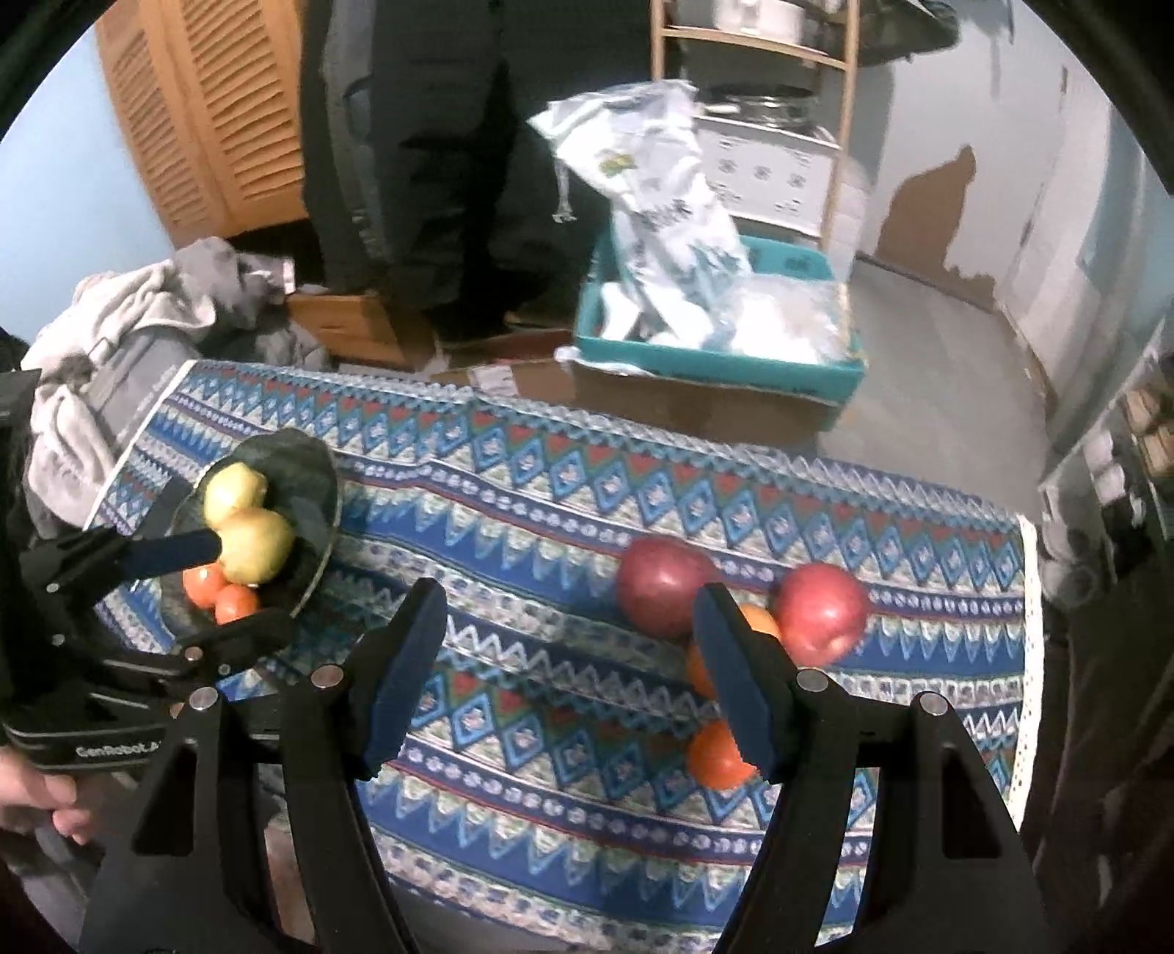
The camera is 320 millimeters above the table.
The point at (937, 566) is 23 millimeters above the table.
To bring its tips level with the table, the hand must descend 191 millimeters.
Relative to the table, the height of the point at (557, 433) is 15 millimeters.
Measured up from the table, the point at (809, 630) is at 57 millimeters.
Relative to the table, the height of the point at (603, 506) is 0 millimeters.
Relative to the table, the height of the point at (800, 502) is 20 millimeters.
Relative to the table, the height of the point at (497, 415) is 17 millimeters.
